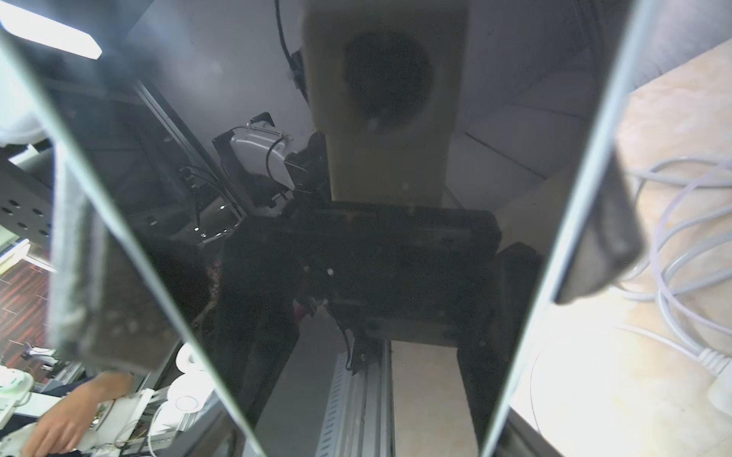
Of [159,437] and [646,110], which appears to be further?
[159,437]

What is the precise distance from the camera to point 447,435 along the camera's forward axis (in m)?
0.267

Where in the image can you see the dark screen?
(356, 277)

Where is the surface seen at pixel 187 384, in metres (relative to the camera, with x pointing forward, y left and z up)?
(0.567, 0.388, -0.303)

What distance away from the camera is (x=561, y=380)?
0.784 feet

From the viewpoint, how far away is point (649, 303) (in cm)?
23.2

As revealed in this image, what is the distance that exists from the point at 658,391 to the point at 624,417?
3.2cm

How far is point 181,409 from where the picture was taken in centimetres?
57.1

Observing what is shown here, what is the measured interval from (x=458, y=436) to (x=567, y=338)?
14.2 cm

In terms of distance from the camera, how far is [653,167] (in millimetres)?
293

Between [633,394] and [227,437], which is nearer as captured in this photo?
[227,437]

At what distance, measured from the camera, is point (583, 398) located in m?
0.224

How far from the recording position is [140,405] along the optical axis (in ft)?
2.341

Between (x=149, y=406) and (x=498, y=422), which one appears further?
(x=149, y=406)

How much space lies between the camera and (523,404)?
0.806ft

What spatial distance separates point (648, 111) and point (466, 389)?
18.77 inches

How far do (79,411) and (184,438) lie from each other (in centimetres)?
96.8

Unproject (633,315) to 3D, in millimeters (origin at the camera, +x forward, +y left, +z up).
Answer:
(234, -249, -67)
